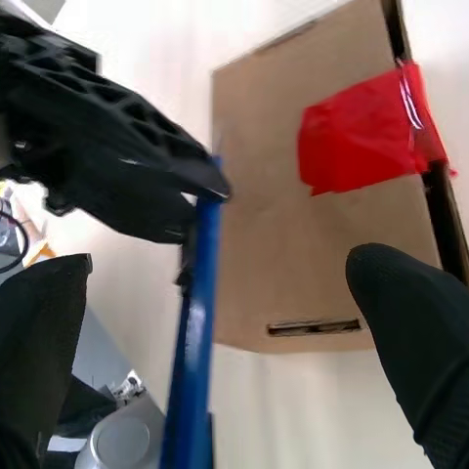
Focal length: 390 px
Input: I need the width of the red tape at x=363, y=137. Use cm.
Output: 5.0 cm
Input: Work out how far the red tape at x=363, y=137 is from the camera's viewpoint. Use cm.
Output: 14.6 cm
